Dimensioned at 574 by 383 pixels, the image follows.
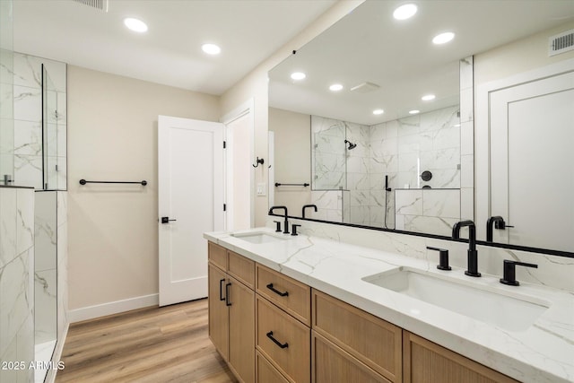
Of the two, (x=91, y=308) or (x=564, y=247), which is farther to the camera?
(x=91, y=308)

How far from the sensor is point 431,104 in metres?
1.28

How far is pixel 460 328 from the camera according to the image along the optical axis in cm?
64

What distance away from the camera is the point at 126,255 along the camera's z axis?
2.90 m

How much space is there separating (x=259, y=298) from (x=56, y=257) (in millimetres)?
1726

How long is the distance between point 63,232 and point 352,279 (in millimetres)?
2548

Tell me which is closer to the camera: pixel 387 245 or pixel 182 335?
pixel 387 245

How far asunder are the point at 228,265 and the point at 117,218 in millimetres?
1785

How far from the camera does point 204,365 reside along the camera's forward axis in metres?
1.97

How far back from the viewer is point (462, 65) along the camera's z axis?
117cm

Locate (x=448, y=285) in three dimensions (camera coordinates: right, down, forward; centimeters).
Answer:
(62, 36, 104)

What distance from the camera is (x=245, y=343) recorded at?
61.1 inches

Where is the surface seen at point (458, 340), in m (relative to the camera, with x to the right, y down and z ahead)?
(0.39, 0.34, 0.61)

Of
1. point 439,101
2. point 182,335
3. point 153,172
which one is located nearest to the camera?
point 439,101

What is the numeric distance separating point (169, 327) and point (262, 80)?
2.47m

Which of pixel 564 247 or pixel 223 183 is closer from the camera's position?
pixel 564 247

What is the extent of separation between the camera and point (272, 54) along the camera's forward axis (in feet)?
7.88

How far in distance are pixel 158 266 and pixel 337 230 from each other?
228cm

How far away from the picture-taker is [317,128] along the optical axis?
2.01 metres

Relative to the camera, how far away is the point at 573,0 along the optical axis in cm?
89

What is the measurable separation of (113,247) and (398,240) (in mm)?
2804

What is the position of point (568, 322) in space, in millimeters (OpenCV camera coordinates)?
(710, 331, 685)

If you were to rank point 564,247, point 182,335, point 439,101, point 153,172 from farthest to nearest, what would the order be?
point 153,172 → point 182,335 → point 439,101 → point 564,247
